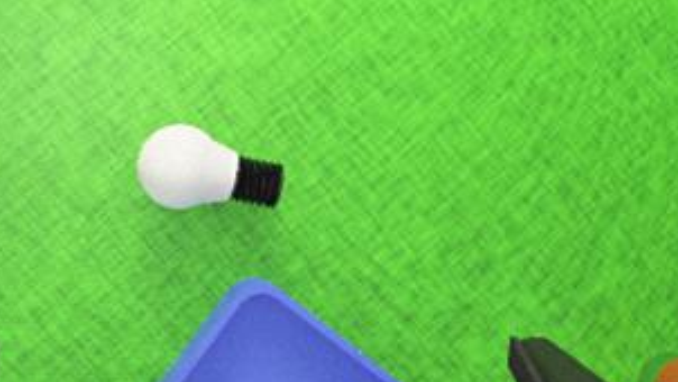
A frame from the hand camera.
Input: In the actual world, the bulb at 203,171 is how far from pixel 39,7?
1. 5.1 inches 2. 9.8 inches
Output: 1
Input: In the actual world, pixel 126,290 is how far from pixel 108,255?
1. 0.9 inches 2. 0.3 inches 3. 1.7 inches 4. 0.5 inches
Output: 1
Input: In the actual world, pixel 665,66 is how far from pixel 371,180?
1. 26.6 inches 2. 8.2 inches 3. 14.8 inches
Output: 2
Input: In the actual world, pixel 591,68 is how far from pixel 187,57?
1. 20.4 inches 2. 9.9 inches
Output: 2
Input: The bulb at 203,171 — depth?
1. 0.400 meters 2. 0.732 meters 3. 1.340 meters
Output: 1
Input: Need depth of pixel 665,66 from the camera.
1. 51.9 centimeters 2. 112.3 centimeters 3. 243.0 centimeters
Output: 1
